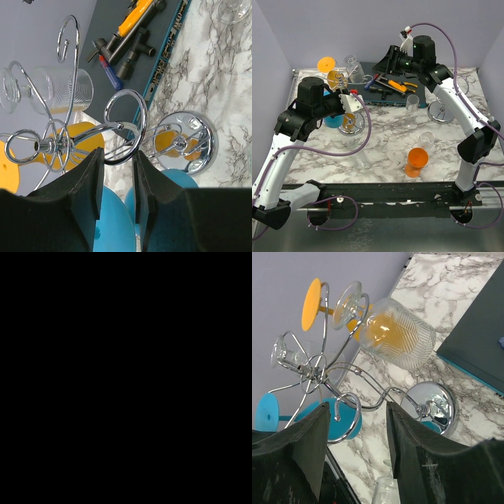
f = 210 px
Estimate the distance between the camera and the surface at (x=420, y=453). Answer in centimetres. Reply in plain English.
The surface at (x=420, y=453) is at a depth of 6.2 centimeters.
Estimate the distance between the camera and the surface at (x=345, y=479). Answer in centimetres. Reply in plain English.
The surface at (x=345, y=479) is at a depth of 61.4 centimeters.
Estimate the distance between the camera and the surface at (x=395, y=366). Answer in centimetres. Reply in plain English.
The surface at (x=395, y=366) is at a depth of 60.3 centimeters.
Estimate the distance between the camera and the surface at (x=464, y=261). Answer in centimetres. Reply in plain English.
The surface at (x=464, y=261) is at a depth of 54.6 centimeters.
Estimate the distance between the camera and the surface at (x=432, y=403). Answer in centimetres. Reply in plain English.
The surface at (x=432, y=403) is at a depth of 47.6 centimeters.
